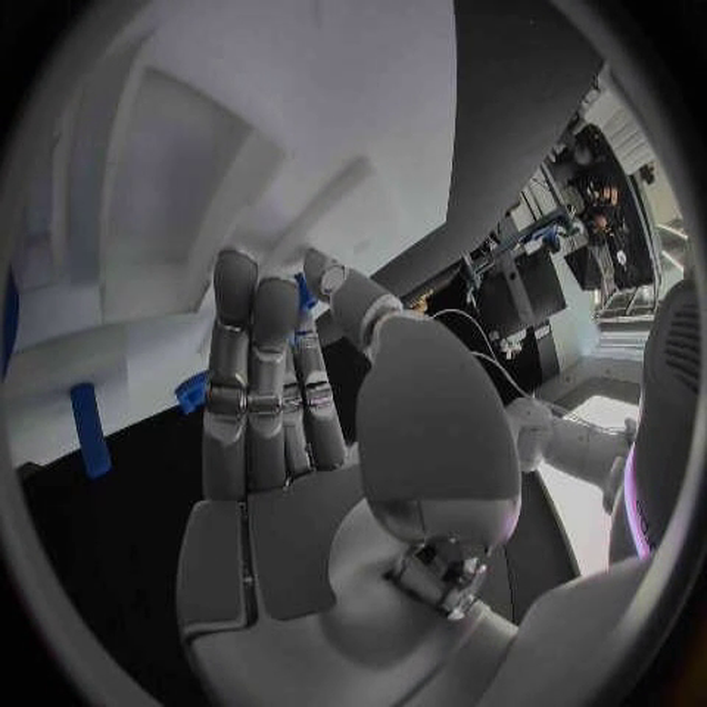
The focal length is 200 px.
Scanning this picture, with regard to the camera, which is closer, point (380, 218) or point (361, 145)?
point (361, 145)

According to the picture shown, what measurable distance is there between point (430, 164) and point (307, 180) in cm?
7.7

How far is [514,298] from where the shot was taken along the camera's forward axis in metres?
0.845

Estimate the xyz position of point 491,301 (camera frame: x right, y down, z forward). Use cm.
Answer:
(88.6, -25.7, 102.1)

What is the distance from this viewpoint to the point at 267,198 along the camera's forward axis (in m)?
0.066

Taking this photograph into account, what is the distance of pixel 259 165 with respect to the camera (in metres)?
0.052

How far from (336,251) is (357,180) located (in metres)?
0.053

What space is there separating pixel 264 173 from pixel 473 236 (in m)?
0.434

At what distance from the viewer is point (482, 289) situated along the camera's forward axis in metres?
1.066

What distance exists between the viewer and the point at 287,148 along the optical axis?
5.4 cm

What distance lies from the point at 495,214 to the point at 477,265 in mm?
882

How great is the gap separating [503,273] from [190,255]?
129.2cm

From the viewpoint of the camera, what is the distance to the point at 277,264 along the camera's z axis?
0.356 ft

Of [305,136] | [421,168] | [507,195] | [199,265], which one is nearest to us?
[305,136]

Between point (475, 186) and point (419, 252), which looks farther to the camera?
point (419, 252)

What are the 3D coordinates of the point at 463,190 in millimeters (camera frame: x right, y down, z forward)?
(113, -127, 150)

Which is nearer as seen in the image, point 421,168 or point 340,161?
point 340,161

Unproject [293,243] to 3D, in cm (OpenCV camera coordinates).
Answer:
(-3.0, -4.8, 10.1)

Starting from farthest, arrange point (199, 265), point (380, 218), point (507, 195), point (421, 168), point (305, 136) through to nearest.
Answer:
point (507, 195) → point (380, 218) → point (421, 168) → point (199, 265) → point (305, 136)

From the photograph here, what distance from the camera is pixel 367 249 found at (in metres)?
0.160

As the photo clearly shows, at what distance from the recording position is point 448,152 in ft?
0.283

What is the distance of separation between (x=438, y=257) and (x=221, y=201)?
0.399 metres

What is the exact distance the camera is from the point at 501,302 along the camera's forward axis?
945 millimetres
